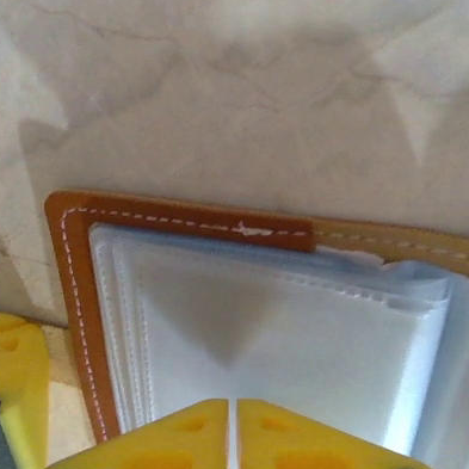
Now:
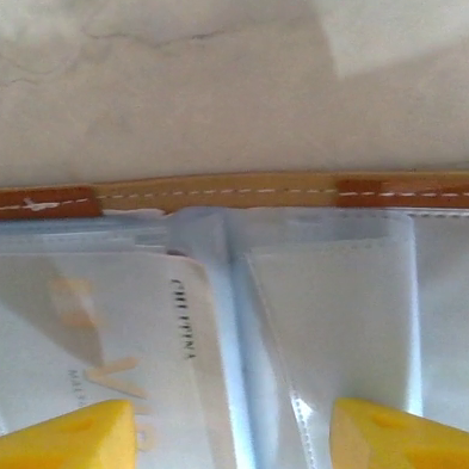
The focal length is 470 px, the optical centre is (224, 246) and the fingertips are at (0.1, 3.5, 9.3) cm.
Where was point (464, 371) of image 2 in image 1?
out of view
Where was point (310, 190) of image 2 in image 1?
out of view
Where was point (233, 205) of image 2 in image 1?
[462, 272]
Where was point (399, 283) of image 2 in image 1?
out of view
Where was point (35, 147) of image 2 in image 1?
[251, 171]
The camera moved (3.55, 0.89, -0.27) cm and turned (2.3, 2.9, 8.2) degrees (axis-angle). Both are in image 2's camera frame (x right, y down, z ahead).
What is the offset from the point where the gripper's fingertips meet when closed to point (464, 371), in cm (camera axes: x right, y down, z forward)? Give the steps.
Match in image 1: out of view, so can't triangulate
Estimated depth ≈ 9.3 cm
Right of the camera = (x − centre x) × depth ÷ focal length = (464 − 224) × 9.3 ÷ 470 = 4.7 cm
Down from the camera = (y − centre y) × depth ÷ focal length = (371 − 246) × 9.3 ÷ 470 = 2.5 cm
Offset = (right, down, depth) − fingertips = (4.7, 2.5, 9.3) − (0.1, 3.5, 9.3) = (4.6, -1.0, 0.0) cm
If I closed now, would that point be between the fingertips? maybe
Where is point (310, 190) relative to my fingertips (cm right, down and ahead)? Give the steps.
Match in image 1: out of view, so can't triangulate
Estimated depth ≈ 8.2 cm
Right of the camera = (x − centre x) × depth ÷ focal length = (310 − 224) × 8.2 ÷ 470 = 1.5 cm
Down from the camera = (y − centre y) × depth ÷ focal length = (190 − 246) × 8.2 ÷ 470 = -1.0 cm
Offset = (right, down, depth) − fingertips = (1.5, -1.0, 8.2) − (0.1, 3.5, 9.3) = (1.4, -4.5, -1.1) cm
If I closed now, would that point be between the fingertips? no
